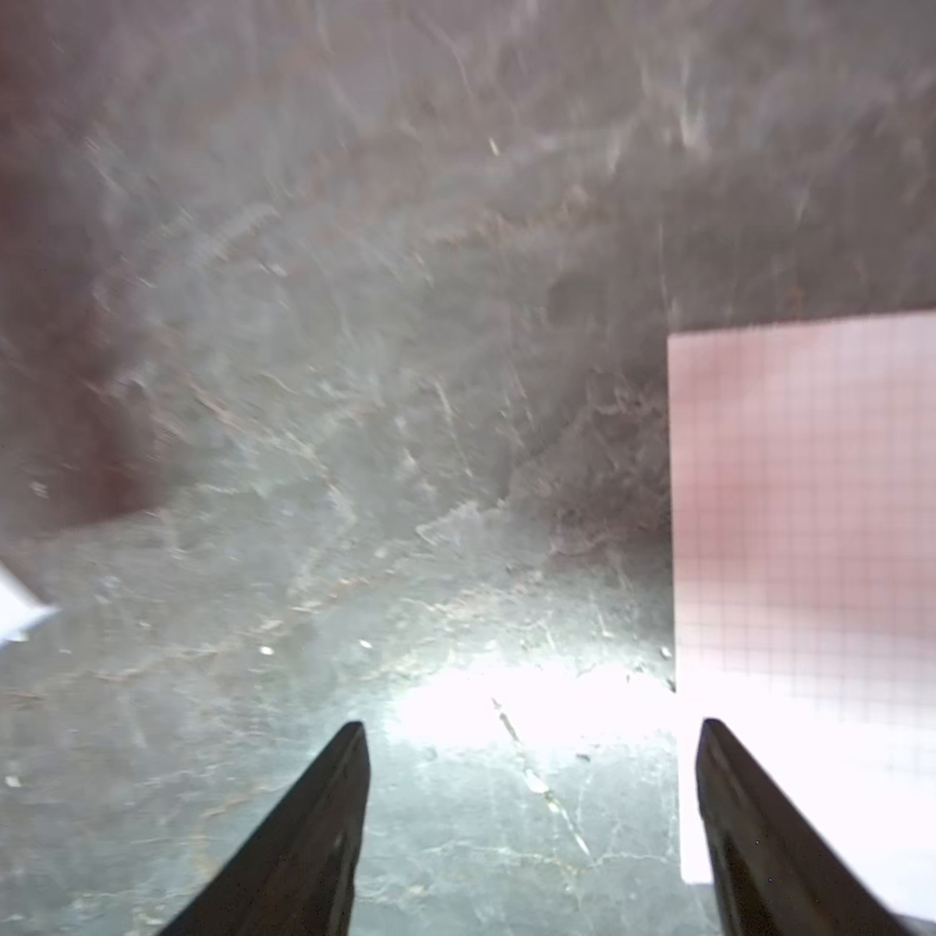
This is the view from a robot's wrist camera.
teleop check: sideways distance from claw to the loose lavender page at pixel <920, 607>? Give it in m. Right by 0.084 metres.
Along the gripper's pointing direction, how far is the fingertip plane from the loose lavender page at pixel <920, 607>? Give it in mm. 26 millimetres.
